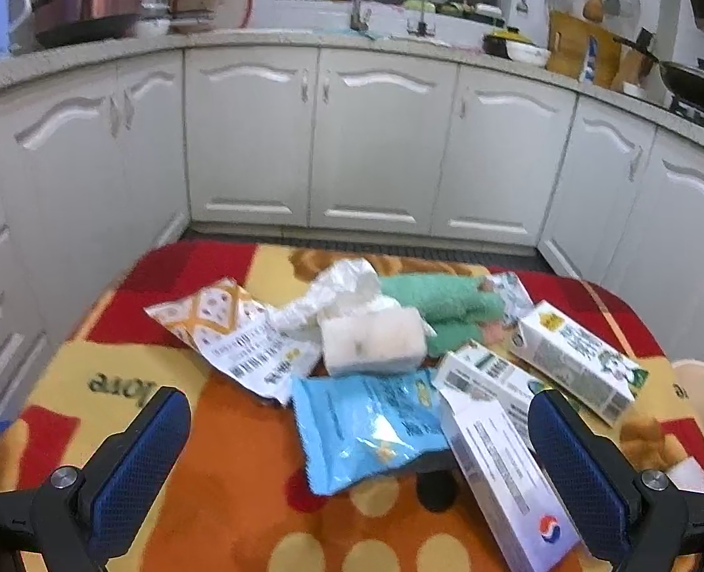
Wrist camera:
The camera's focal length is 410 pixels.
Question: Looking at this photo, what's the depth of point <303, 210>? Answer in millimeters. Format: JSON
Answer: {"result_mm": 1461}

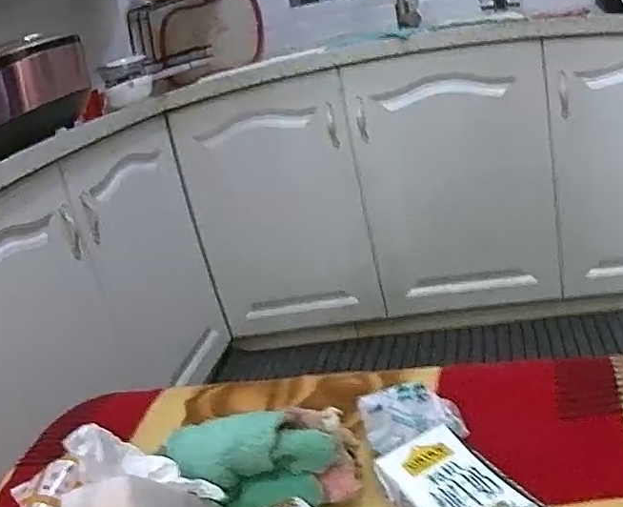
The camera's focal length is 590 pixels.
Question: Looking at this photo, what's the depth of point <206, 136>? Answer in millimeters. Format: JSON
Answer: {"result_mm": 1459}

